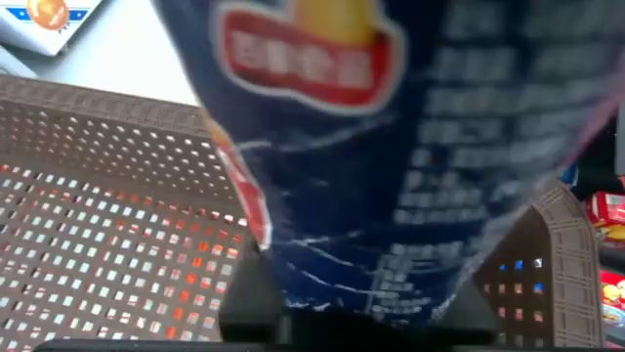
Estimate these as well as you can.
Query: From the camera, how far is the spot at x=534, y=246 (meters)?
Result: 0.152 meters
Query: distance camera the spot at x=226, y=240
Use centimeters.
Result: 23.8 centimeters
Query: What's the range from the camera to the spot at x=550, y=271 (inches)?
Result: 5.5 inches
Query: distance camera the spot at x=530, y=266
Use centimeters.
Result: 15.3 centimeters
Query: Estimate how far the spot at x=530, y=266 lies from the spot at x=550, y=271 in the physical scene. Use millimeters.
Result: 13 millimeters
